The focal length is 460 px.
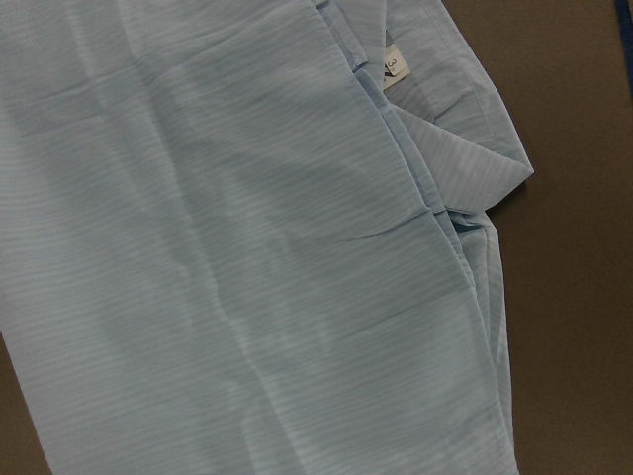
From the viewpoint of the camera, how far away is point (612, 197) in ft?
0.94

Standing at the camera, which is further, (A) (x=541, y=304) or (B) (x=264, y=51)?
(B) (x=264, y=51)

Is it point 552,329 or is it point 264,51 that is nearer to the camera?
point 552,329

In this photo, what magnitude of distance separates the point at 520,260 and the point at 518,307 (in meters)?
0.03

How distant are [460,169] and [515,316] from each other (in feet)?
0.33

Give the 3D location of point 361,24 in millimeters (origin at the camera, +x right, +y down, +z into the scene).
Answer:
(31, -150, 323)

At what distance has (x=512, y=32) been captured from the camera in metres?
0.30

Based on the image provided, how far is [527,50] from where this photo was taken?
302mm

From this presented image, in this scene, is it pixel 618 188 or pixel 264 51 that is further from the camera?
pixel 264 51

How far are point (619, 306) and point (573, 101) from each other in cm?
13.2

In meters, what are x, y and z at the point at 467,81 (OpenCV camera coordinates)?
(0.100, -0.103, 0.306)

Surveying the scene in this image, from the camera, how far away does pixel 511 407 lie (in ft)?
0.94

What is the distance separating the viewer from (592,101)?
291mm

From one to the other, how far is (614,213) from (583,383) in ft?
0.35

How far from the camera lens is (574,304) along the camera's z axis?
0.935 ft

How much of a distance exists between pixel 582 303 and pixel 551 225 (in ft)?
0.17

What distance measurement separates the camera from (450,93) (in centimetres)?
30.8

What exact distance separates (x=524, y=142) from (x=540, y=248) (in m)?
0.07

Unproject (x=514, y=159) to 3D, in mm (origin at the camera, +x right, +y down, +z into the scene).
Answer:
(127, -49, 295)

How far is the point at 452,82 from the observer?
30.8 cm

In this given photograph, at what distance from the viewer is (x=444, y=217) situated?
0.30 metres
